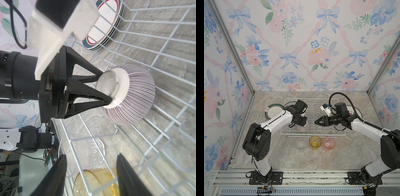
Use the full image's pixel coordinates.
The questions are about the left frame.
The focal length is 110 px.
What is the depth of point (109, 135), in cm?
25.0
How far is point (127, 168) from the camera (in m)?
0.078
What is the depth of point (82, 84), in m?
0.144
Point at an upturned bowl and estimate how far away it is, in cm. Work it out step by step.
Pixel: (134, 95)
Endpoints: (119, 65), (136, 122)
Size in pixels = sqrt((136 - 119)^2 + (122 - 65)^2) = 59 px
Real size ≈ 9.4 cm
Distance from the camera = focal length * real size / size in pixels = 110 * 9.4 / 59 = 17.5 cm
